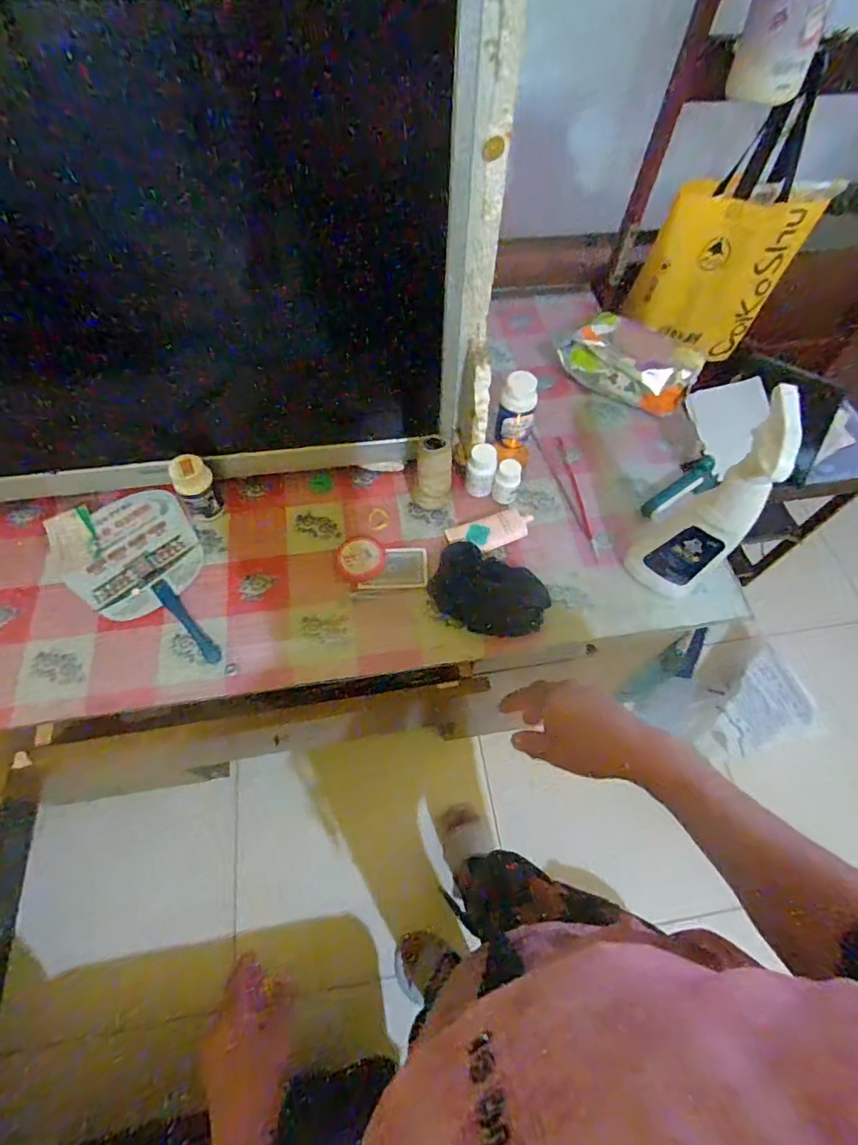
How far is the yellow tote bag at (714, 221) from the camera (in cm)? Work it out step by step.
Endpoints: (825, 53), (645, 328)
Actual size ≈ 54.1 cm
Size in the image = √((825 − 645)² + (328 − 53)²) = 329 px
Focal length ≈ 520 px
Depth = focal length × actual size ÷ size in the image = 520 × 54.1 ÷ 329 = 85.5 cm
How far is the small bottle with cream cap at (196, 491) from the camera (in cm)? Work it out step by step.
Endpoints: (180, 455), (212, 521)
Actual size ≈ 9.1 cm
Size in the image = √((212 − 180)² + (521 − 455)²) = 73 px
Depth = focal length × actual size ÷ size in the image = 520 × 9.1 ÷ 73 = 64.8 cm
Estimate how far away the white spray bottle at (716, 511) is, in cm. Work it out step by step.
Endpoints: (799, 398), (630, 575)
Actual size ≈ 25.6 cm
Size in the image = √((799 − 630)² + (575 − 398)²) = 245 px
Depth = focal length × actual size ÷ size in the image = 520 × 25.6 ÷ 245 = 54.3 cm
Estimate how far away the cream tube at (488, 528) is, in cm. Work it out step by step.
Endpoints: (448, 543), (532, 515)
Actual size ≈ 11.3 cm
Size in the image = √((532 − 448)² + (543 − 515)²) = 89 px
Depth = focal length × actual size ÷ size in the image = 520 × 11.3 ÷ 89 = 66.0 cm
